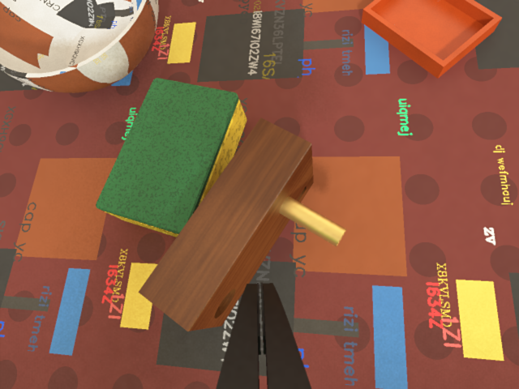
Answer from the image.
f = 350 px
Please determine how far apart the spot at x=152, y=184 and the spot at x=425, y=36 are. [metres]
0.23
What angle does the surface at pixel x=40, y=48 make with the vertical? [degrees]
41
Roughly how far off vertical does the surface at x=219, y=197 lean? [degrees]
90
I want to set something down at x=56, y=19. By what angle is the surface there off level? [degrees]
48
